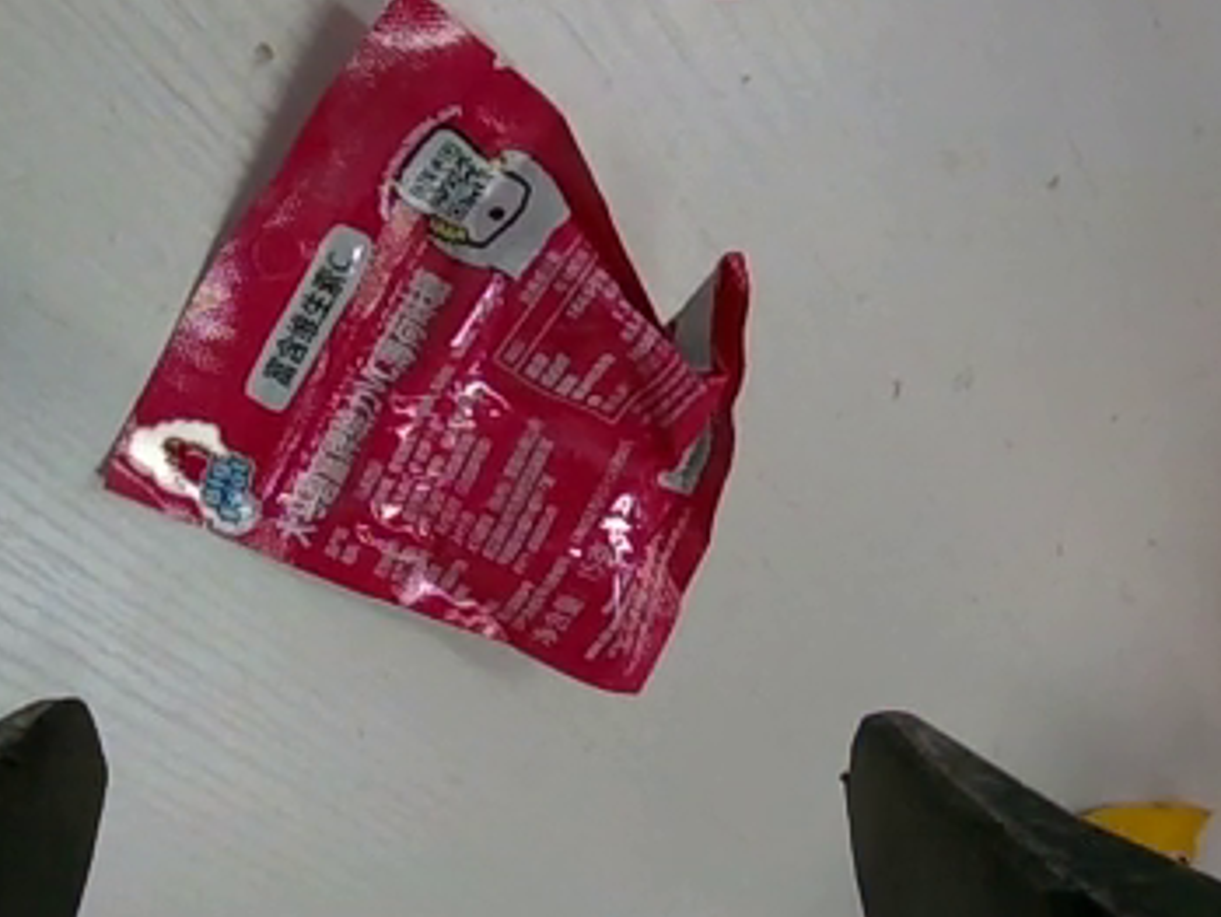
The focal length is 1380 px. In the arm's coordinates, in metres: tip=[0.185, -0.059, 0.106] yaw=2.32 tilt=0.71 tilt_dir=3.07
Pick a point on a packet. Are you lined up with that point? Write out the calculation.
Packet: pixel (421, 390)
Spot straight below the gripper: (186, 482)
Error right in the image ~ 0.037 m
Error up in the image ~ 0.012 m
Image right, in the arm's axes = (cos(yaw), sin(yaw)) = (cos(2.32), sin(2.32)) = (-0.681, 0.732)
Image up, in the arm's axes = (-sin(yaw), cos(yaw)) = (-0.732, -0.681)
Move = error right * image right + error up * image up = 0.037 * (-0.681, 0.732) + 0.012 * (-0.732, -0.681) = (-0.034, 0.019) m
Target = tip + move = (0.185, -0.059) + (-0.034, 0.019) = (0.151, -0.040) m
Distance to move = sqrt((-0.034)**2 + 0.019**2) = 0.039 m
Lined up (within 0.02 m)? 0.039 >= 0.02, so no
